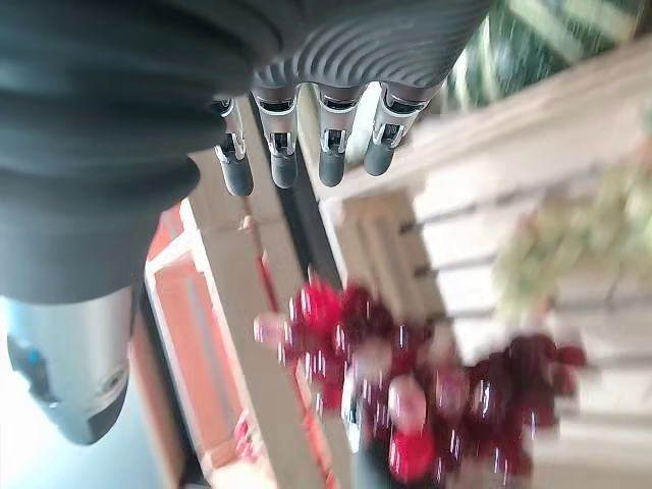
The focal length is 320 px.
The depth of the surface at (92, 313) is 6.1 cm.
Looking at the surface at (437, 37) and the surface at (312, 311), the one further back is the surface at (312, 311).
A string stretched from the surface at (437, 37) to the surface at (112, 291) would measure 8.5 cm.
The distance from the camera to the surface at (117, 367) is 7.5 cm.
